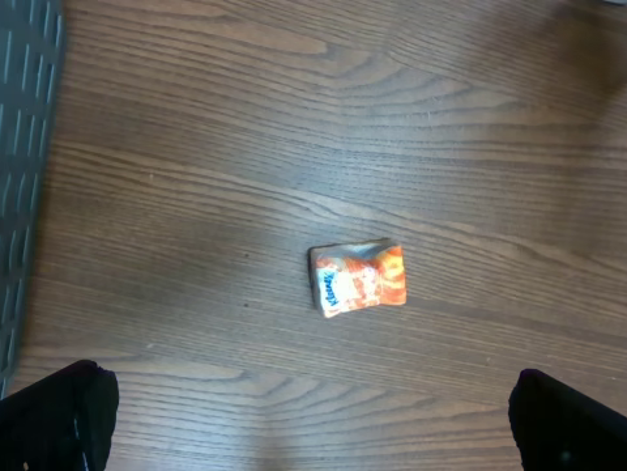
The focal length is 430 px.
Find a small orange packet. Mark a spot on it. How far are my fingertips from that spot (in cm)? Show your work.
Where the fingertips would meet: at (305, 387), depth ≈ 9.5 cm
Small orange packet: at (357, 270), depth ≈ 34.1 cm
Forward = object depth - fingertip depth = 34.1 - 9.5 = 24.6 cm
Right of the fingertips ≈ 3.9 cm
Down from the fingertips ≈ -0.7 cm
Straight-line distance = sqrt(forward^2 + right^2 + down^2) = sqrt(24.6^2 + 3.9^2 + (-0.7)^2) = 24.9 cm
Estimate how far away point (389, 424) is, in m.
0.397
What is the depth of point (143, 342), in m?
0.354
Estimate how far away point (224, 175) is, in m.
0.346
